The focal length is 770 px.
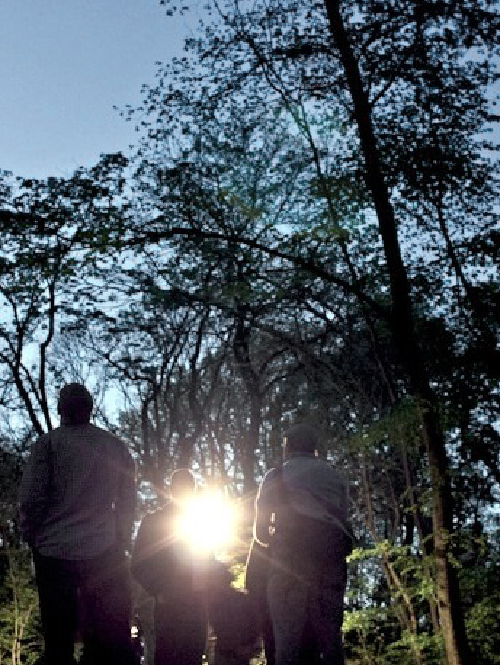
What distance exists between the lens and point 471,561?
11.6 m

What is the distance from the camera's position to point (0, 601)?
28158mm

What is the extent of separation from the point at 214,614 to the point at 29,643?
22.5 m

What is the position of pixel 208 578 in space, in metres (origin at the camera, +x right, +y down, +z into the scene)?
(-0.39, 2.29, 6.99)

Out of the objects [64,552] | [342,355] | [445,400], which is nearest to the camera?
[64,552]

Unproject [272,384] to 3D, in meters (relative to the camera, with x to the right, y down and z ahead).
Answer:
(0.79, 1.82, 26.92)

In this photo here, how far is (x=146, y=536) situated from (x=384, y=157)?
25.3 feet

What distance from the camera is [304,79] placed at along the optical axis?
42.2ft

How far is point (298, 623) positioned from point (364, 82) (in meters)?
9.03

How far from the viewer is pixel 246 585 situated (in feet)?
21.7

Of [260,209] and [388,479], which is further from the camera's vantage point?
[388,479]

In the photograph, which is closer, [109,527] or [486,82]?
[109,527]

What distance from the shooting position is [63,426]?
538 centimetres

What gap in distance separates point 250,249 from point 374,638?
11.4 metres

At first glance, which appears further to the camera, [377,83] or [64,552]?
[377,83]

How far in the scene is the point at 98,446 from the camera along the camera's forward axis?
5335 mm

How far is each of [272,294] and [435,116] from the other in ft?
13.7

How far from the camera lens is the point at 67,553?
494 cm

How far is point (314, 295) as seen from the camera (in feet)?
49.6

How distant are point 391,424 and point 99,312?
1137 cm

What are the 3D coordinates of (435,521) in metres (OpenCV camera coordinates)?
(2.29, 2.34, 9.32)

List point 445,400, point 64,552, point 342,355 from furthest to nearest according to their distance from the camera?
point 342,355
point 445,400
point 64,552

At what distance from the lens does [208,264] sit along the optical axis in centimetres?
1790
